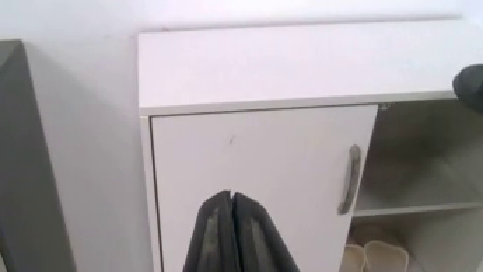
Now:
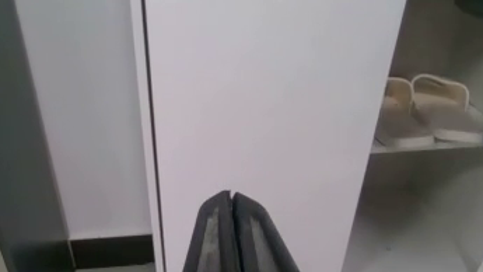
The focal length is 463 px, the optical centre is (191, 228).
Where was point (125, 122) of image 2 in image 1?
[140, 260]
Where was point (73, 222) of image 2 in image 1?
out of view
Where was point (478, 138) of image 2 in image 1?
out of view
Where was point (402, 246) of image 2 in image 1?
out of view
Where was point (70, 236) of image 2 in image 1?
out of view
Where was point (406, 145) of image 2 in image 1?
out of view
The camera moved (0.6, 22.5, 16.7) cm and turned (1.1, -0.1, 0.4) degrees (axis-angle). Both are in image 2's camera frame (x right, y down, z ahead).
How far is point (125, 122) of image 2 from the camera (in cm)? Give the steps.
In image 1: (140, 260)
Lens distortion: small
Without the rotation = (140, 260) rotated by (-1.1, 0.1, -0.4) degrees = (141, 269)
Shift in y = 269 - 122 = 147 px
Pixels from centre = 269 - 228 = 41 px
Depth = (focal length * move down - pixels from centre * move ahead) / shift = (463 * 22.5 - 41 * 16.7) / 147 = (10417.5 - 684.7) / 147 = 9732.8 / 147 = 66.2 cm
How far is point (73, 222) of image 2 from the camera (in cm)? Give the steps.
In image 1: out of view, so can't triangulate
Depth ~ 76.1 cm
